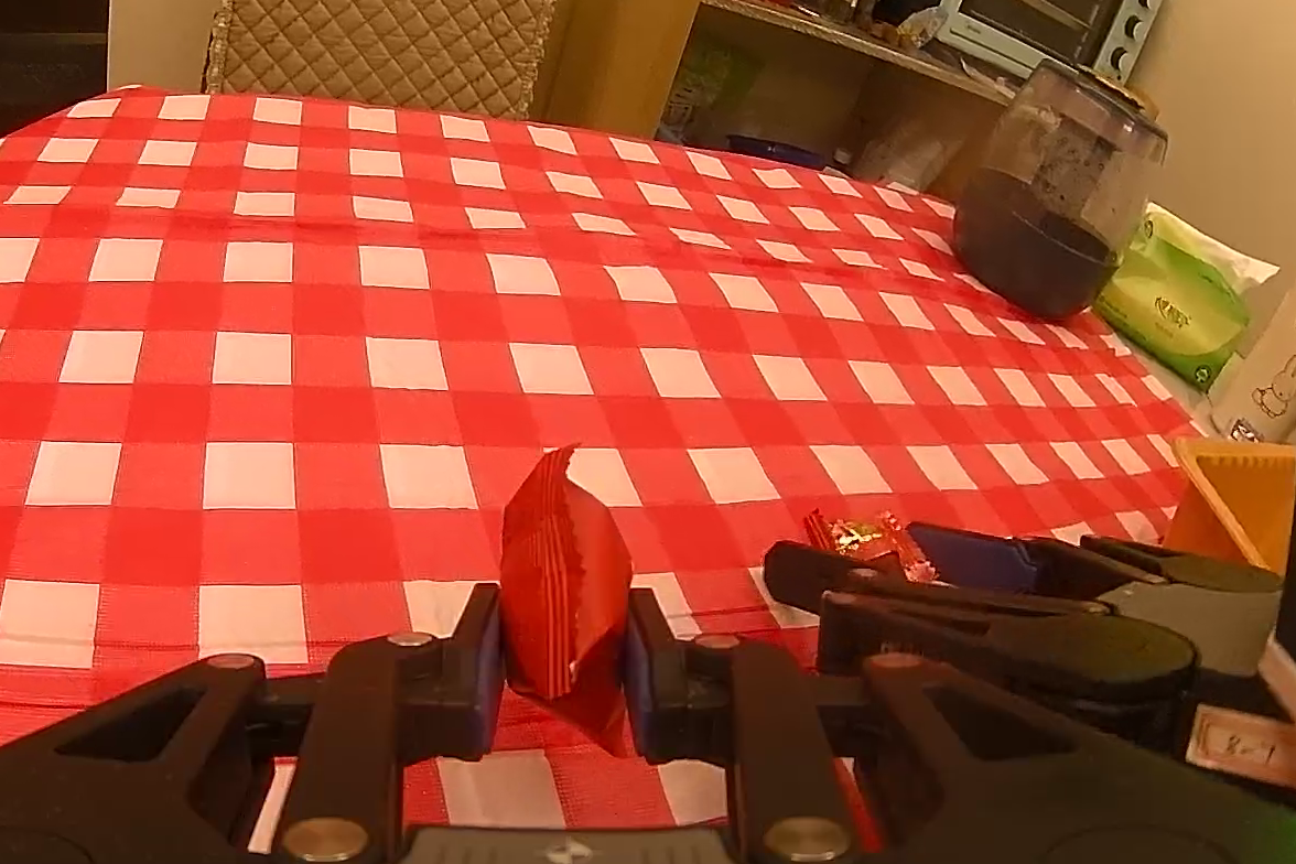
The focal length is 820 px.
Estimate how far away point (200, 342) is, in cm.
26.7
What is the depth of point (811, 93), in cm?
135.4
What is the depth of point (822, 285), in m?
0.415
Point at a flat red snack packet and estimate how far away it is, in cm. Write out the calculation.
Position in the image: (564, 595)
Edge pixels: (499, 601), (628, 600)
Apparent span = √((628 − 499)² + (601 − 600)²) = 129 px
True span ≈ 2.1 cm
Distance = focal length × true span / apparent span = 820 × 2.1 / 129 = 13.3 cm
